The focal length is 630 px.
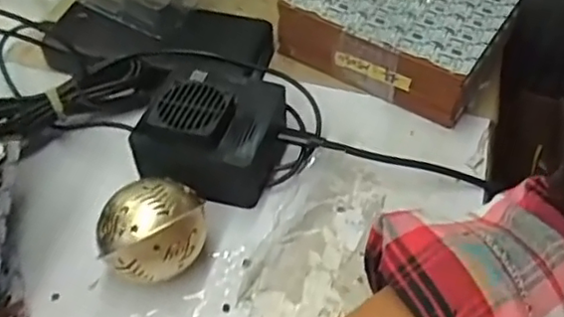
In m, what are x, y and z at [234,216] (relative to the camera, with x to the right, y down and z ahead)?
(-0.028, 0.035, 0.407)

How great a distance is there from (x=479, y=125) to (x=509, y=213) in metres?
0.132

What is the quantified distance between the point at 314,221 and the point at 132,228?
0.366ft

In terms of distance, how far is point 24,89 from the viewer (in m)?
0.492

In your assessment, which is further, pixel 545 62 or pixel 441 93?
pixel 545 62

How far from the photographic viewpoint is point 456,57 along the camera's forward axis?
0.411 m

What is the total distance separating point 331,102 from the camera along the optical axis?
44.8 cm

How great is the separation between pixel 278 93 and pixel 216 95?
47mm

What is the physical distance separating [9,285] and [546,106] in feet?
2.633

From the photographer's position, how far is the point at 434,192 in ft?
1.327

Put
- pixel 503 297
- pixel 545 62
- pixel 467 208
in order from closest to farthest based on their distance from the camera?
pixel 503 297 → pixel 467 208 → pixel 545 62

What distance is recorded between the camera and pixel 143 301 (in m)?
0.368

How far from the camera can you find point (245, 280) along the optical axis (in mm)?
372

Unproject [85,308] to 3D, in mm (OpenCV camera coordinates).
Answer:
(-103, 79, 365)

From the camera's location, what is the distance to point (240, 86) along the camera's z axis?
16.23 inches

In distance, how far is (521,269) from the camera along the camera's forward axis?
292mm

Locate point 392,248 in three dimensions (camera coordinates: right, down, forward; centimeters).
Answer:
(5.3, 4.2, 29.7)

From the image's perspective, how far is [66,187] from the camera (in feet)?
1.383

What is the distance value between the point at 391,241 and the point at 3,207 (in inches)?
8.17

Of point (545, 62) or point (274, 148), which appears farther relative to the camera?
point (545, 62)

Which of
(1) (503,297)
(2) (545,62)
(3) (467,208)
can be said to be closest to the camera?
(1) (503,297)

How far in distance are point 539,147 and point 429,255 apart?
2.546 ft

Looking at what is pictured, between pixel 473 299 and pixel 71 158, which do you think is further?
pixel 71 158
